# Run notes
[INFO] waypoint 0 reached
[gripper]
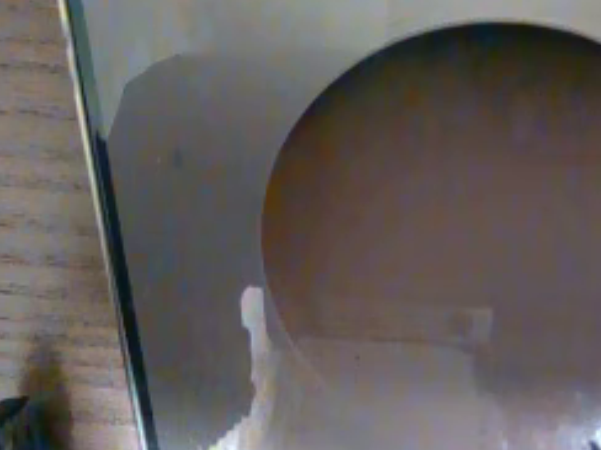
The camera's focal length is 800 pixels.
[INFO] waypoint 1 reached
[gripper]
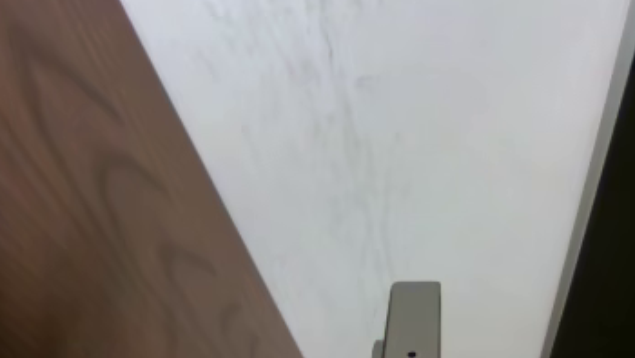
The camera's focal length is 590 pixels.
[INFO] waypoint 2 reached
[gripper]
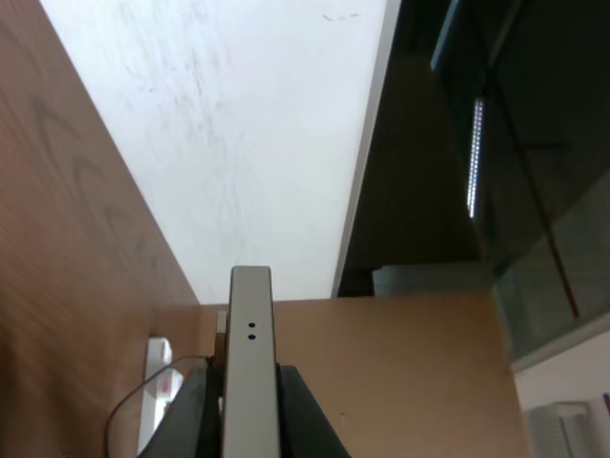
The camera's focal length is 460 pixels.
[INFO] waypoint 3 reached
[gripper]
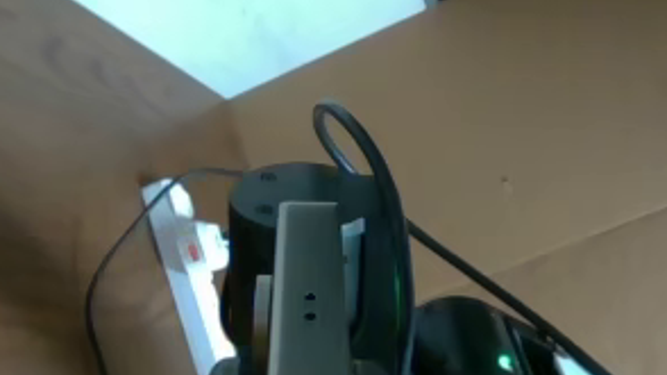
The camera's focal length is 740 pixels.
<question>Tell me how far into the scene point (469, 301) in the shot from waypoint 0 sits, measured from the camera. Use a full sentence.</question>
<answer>The depth at point (469, 301) in the shot from waypoint 0 is 8.1 centimetres.</answer>
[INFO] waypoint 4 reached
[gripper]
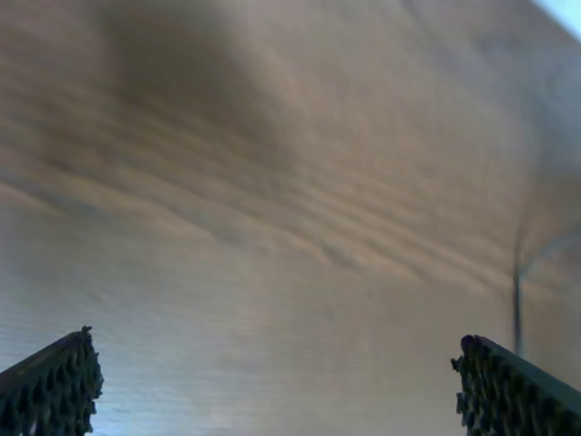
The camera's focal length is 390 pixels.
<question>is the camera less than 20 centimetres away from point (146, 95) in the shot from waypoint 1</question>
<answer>no</answer>
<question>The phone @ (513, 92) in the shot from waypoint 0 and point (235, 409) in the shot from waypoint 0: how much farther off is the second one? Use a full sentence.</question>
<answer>Point (235, 409) in the shot from waypoint 0 is more remote from the camera than the phone @ (513, 92) in the shot from waypoint 0 by 2.3 centimetres.</answer>
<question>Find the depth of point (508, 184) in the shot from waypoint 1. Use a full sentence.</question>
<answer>The image puts point (508, 184) in the shot from waypoint 1 at a depth of 54.9 centimetres.</answer>
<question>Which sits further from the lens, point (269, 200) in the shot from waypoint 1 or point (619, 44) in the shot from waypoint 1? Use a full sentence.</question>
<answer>Depth comparison of point (619, 44) in the shot from waypoint 1 and point (269, 200) in the shot from waypoint 1: the farther is point (269, 200) in the shot from waypoint 1.</answer>
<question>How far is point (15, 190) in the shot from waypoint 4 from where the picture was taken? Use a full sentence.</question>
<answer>Point (15, 190) in the shot from waypoint 4 has a depth from the camera of 18.8 centimetres.</answer>
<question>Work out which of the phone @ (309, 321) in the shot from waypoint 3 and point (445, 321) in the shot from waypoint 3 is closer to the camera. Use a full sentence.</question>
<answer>Depth-wise, of the phone @ (309, 321) in the shot from waypoint 3 and point (445, 321) in the shot from waypoint 3, the nearer is the phone @ (309, 321) in the shot from waypoint 3.</answer>
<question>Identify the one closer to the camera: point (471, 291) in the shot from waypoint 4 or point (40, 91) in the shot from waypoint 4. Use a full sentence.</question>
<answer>Of point (471, 291) in the shot from waypoint 4 and point (40, 91) in the shot from waypoint 4, the one in front from the camera's view is point (40, 91) in the shot from waypoint 4.</answer>
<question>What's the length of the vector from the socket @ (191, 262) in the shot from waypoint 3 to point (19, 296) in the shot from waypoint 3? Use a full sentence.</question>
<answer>The 3D distance between the socket @ (191, 262) in the shot from waypoint 3 and point (19, 296) in the shot from waypoint 3 comes to 23.2 centimetres.</answer>
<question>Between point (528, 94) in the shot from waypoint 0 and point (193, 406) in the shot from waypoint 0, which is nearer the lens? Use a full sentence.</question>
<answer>From the camera's viewpoint, the closer of point (193, 406) in the shot from waypoint 0 and point (528, 94) in the shot from waypoint 0 is point (528, 94) in the shot from waypoint 0.</answer>
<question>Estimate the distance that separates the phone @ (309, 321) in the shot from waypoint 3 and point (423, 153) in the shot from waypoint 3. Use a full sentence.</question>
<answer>The phone @ (309, 321) in the shot from waypoint 3 and point (423, 153) in the shot from waypoint 3 sit about 100.9 centimetres from each other.</answer>
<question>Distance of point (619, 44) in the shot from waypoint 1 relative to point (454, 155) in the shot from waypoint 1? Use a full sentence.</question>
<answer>Measured in 3D, the distance from point (454, 155) in the shot from waypoint 1 to point (619, 44) in the shot from waypoint 1 is 17.1 centimetres.</answer>
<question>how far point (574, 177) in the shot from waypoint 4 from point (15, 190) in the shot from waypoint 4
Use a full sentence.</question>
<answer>distance from point (574, 177) in the shot from waypoint 4 to point (15, 190) in the shot from waypoint 4 is roughly 56.1 centimetres</answer>
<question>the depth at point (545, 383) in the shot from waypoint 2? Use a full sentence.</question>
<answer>Seen from the camera, point (545, 383) in the shot from waypoint 2 lies at a depth of 221.7 centimetres.</answer>
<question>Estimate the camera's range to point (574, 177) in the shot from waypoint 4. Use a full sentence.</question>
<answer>The camera sees point (574, 177) in the shot from waypoint 4 at a depth of 47.7 centimetres.</answer>
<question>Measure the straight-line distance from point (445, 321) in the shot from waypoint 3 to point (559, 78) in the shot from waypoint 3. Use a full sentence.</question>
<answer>A straight line from point (445, 321) in the shot from waypoint 3 to point (559, 78) in the shot from waypoint 3 would be 78.6 centimetres long.</answer>
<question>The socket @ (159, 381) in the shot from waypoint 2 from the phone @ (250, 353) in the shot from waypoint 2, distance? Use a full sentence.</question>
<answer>In the real scene, the socket @ (159, 381) in the shot from waypoint 2 and the phone @ (250, 353) in the shot from waypoint 2 are separated by 71.6 centimetres, point to point.</answer>
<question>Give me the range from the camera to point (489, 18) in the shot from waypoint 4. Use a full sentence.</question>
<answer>Relative to the camera, point (489, 18) in the shot from waypoint 4 sits at a depth of 40.9 centimetres.</answer>
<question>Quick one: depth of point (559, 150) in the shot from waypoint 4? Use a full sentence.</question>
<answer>By my estimate, point (559, 150) in the shot from waypoint 4 is 46.5 centimetres from the camera.</answer>
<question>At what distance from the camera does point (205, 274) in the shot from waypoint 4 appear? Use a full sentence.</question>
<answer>The depth at point (205, 274) in the shot from waypoint 4 is 23.4 centimetres.</answer>
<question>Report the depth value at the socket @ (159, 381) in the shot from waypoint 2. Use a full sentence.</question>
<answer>Along the camera's viewing axis, the socket @ (159, 381) in the shot from waypoint 2 is 72.8 centimetres out.</answer>
